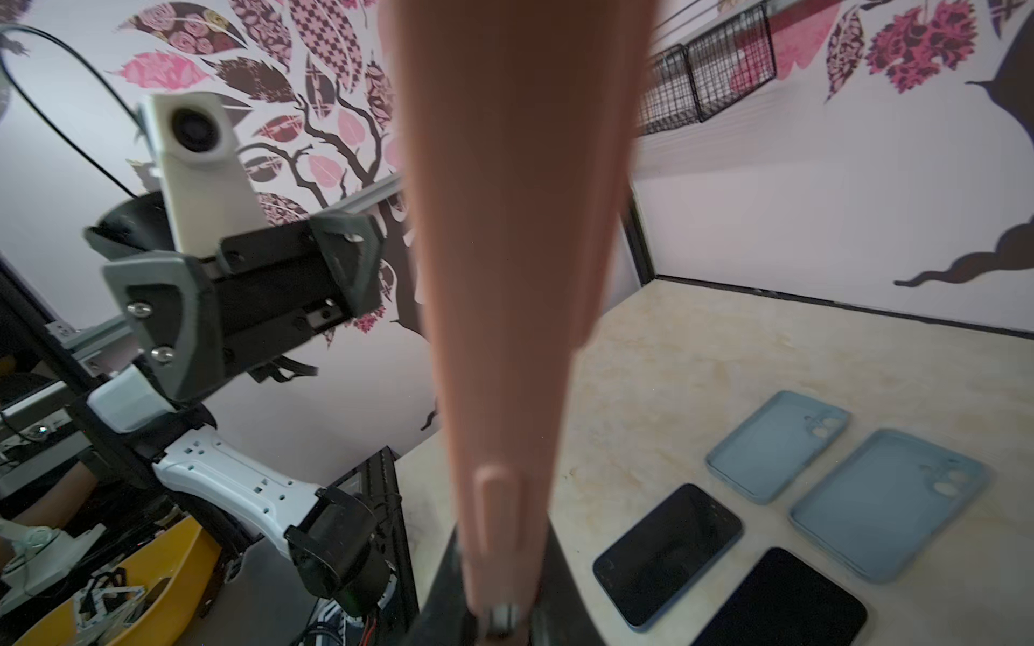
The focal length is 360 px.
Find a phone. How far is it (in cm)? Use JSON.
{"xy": [665, 553], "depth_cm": 36.1}
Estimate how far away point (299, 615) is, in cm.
49.4
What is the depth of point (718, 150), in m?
0.646
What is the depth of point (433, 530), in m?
0.524
